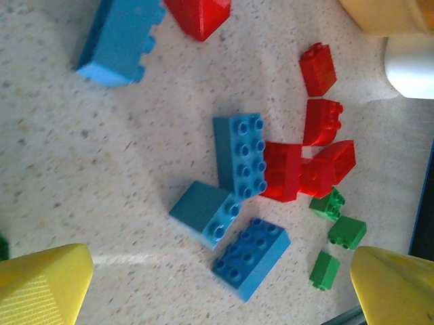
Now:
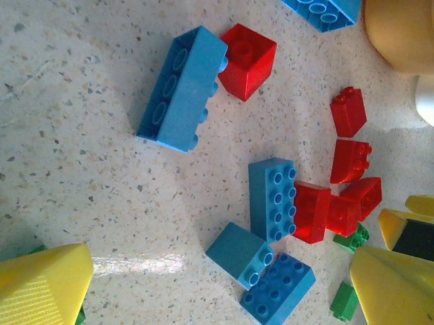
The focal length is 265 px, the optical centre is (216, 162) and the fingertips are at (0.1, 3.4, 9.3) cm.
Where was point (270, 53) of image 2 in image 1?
out of view
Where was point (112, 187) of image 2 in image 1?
[49, 131]
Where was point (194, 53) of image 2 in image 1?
out of view
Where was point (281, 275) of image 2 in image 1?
[254, 238]
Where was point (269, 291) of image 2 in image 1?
[242, 255]
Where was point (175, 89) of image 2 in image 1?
[112, 1]
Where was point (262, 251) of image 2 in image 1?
[228, 203]
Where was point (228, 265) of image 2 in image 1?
[192, 221]
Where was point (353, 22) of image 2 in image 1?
out of view
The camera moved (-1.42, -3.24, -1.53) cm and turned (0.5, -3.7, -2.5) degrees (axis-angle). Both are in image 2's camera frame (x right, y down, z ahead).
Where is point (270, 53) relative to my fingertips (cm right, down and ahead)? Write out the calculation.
Same point in image 1: out of view, so can't triangulate
Estimated depth ≈ 16.5 cm
Right of the camera = (x - centre x) * depth / focal length = (270 - 216) * 16.5 / 265 = 3.4 cm
Down from the camera = (y - centre y) * depth / focal length = (53 - 162) * 16.5 / 265 = -6.8 cm
Offset = (right, down, depth) - fingertips = (3.4, -6.8, 16.5) - (0.1, 3.4, 9.3) = (3.3, -10.2, 7.2) cm
Would closing now pinch that exact spot? no
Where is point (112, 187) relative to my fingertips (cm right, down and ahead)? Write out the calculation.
Same point in image 1: (49, 131)
Lens distortion: small
Without the rotation = (49, 131) rotated by (-0.5, 3.7, 2.5) degrees = (74, 128)
Disparity in y = 128 - 187 = -59 px
Pixels from centre = 128 - 162 = -34 px
Depth = (focal length * move down - pixels from centre * move ahead) / disparity = (265 * (-3.24) - (-34) * (-1.53)) / (-59) = (-858.6 - 52.02) / (-59) = -910.62 / (-59) = 15.4 cm
Right of the camera = (x - centre x) * depth / focal length = (112 - 216) * 15.4 / 265 = -6.0 cm
Down from the camera = (y - centre y) * depth / focal length = (187 - 162) * 15.4 / 265 = 1.5 cm
Offset = (right, down, depth) - fingertips = (-6.0, 1.5, 15.4) - (0.1, 3.4, 9.3) = (-6.1, -1.9, 6.1) cm
Would closing now pinch that exact spot? no
